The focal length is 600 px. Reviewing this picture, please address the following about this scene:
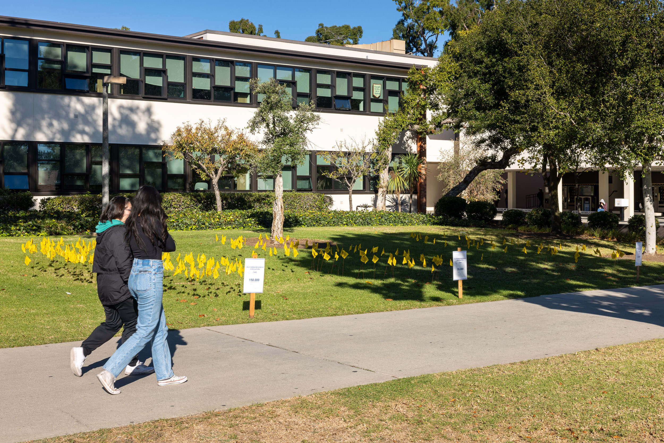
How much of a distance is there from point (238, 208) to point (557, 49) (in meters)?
13.7

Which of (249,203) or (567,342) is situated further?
(249,203)

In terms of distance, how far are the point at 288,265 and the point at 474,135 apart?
17273 mm

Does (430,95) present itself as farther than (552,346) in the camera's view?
Yes

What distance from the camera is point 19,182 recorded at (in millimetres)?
21969

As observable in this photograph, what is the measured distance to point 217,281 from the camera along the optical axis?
1126 cm

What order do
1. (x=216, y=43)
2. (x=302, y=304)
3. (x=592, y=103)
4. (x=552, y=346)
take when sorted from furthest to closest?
(x=216, y=43) > (x=592, y=103) > (x=302, y=304) > (x=552, y=346)

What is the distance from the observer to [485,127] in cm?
2234

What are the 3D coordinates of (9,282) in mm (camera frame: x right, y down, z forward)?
(-5606, 1067, 10461)

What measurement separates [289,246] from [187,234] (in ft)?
13.1

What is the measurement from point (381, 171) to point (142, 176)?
11.0 m

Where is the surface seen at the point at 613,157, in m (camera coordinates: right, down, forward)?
(7.35, -1.66, 15.71)

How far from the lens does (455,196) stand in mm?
27422

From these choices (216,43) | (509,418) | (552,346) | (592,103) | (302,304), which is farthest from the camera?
(216,43)

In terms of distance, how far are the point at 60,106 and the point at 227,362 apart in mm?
19376

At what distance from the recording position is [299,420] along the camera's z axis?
4582 millimetres

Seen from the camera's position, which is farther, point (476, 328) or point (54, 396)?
point (476, 328)

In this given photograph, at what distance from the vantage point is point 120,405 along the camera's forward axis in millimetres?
4980

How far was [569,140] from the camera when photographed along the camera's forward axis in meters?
16.7

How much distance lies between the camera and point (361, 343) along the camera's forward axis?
7.21 m

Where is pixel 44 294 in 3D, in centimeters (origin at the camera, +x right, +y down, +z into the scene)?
(-463, 118, 967)

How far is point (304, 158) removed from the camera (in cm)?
1786

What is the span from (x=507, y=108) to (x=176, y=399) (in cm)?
1800
